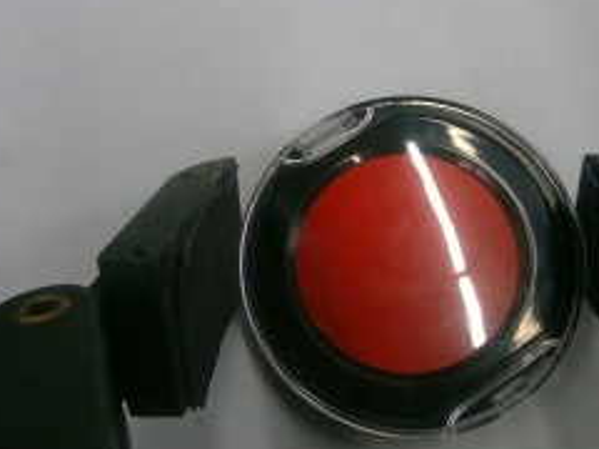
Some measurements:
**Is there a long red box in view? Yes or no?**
No.

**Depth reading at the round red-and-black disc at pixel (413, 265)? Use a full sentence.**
The z-distance from the camera to the round red-and-black disc at pixel (413, 265) is 8.3 centimetres.

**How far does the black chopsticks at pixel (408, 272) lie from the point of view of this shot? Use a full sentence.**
The camera can't see the black chopsticks from here.

